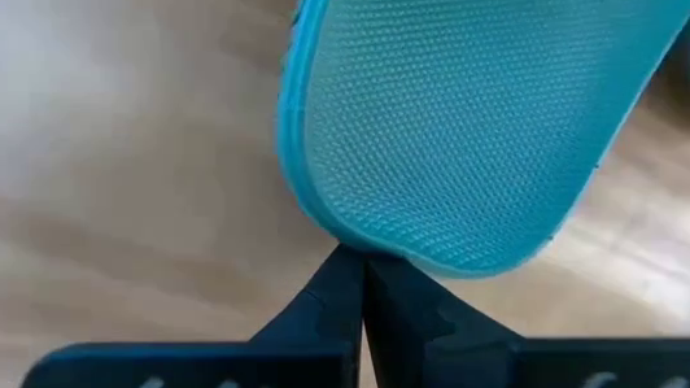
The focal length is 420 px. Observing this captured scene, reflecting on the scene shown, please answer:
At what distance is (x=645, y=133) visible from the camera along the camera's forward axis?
146mm

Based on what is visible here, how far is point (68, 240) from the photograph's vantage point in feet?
0.314

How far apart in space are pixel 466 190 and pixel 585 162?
0.132 feet

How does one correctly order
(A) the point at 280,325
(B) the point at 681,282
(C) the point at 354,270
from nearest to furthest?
1. (A) the point at 280,325
2. (C) the point at 354,270
3. (B) the point at 681,282

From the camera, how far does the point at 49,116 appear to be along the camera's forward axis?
9.1 cm

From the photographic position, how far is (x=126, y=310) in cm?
10.2

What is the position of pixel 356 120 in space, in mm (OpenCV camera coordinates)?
(3, -17, 100)

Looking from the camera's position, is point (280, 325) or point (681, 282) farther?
point (681, 282)

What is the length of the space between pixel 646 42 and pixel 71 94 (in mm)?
153

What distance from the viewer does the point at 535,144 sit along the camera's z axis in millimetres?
119

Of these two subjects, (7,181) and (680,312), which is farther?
(680,312)

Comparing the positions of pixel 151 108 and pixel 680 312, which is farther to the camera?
pixel 680 312

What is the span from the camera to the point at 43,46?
8.8 cm

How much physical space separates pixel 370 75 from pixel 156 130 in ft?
0.172

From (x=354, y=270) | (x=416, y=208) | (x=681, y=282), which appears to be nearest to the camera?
(x=354, y=270)

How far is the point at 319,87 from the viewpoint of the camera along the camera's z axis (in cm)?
9.4

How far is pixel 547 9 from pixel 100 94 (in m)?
0.114

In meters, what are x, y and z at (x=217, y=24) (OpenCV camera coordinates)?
(-0.030, -0.040, 0.097)

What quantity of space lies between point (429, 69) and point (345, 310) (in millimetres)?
65

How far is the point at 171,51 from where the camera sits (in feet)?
0.314

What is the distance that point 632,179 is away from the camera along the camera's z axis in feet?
0.484

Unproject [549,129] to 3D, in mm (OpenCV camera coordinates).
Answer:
(57, -18, 120)

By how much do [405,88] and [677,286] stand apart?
0.452 ft
